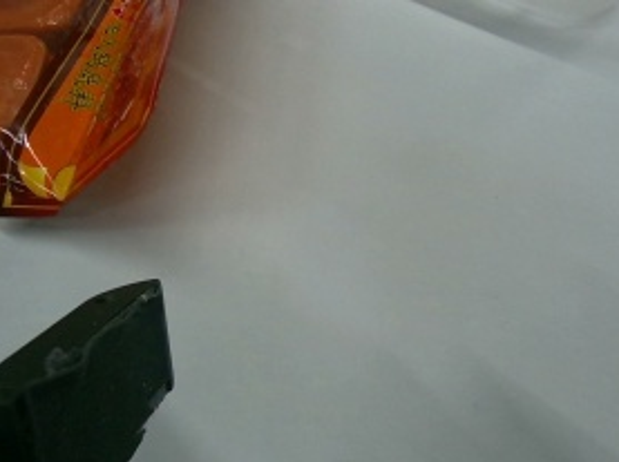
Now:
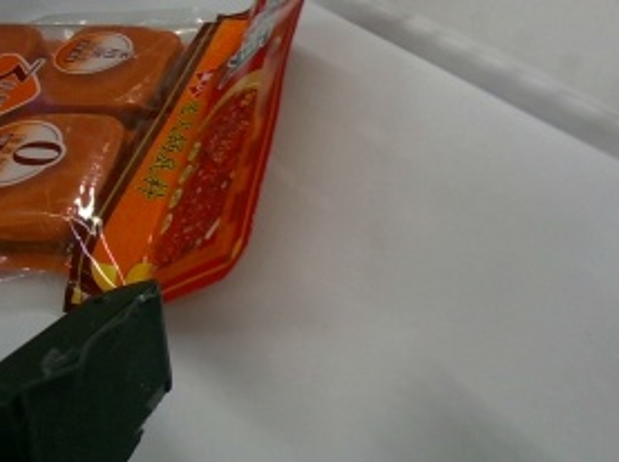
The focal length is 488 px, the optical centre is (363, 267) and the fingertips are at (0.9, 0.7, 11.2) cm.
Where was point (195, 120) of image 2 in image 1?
[119, 39]
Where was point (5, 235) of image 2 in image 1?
out of view
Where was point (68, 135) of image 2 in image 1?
out of view
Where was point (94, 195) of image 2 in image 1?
[18, 107]
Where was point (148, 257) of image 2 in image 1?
[76, 161]
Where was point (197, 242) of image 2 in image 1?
[115, 125]
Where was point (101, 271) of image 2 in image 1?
[29, 175]
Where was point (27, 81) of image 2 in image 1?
out of view
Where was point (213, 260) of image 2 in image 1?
[128, 131]
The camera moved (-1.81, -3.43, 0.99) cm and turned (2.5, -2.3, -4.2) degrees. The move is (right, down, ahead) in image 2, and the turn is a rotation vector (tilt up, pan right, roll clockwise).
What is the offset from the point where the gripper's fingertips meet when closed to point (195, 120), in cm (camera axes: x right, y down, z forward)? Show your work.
Same point in image 1: (119, 39)
Lens distortion: small
With the camera's turn undone = (119, 39) rotated by (-2.5, 2.3, 4.2) degrees = (163, 52)
Disparity in y = 52 − 120 = -68 px
Pixels from centre = 52 − 267 = -215 px
Depth = (focal length × move down − pixels from centre × move ahead) / disparity = (488 × (-3.43) − (-215) × 0.99) / (-68) = (-1673.84 − (-212.85)) / (-68) = -1460.99 / (-68) = 21.5 cm
Right of the camera = (x − centre x) × depth / focal length = (195 − 363) × 21.5 / 488 = -7.4 cm
Down from the camera = (y − centre y) × depth / focal length = (120 − 267) × 21.5 / 488 = -6.5 cm
Offset = (right, down, depth) − fingertips = (-7.4, -6.5, 21.5) − (0.9, 0.7, 11.2) = (-8.3, -7.2, 10.3) cm
Between the fingers? no
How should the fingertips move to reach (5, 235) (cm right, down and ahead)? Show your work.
Same point in image 1: out of view, so can't triangulate
Depth ≈ 17.2 cm
Right of the camera ≈ -12.8 cm
Down from the camera ≈ -1.1 cm
Offset = (right, down, depth) − fingertips = (-12.8, -1.1, 17.2) − (0.9, 0.7, 11.2) = (-13.7, -1.8, 6.0) cm
Between the fingers? no
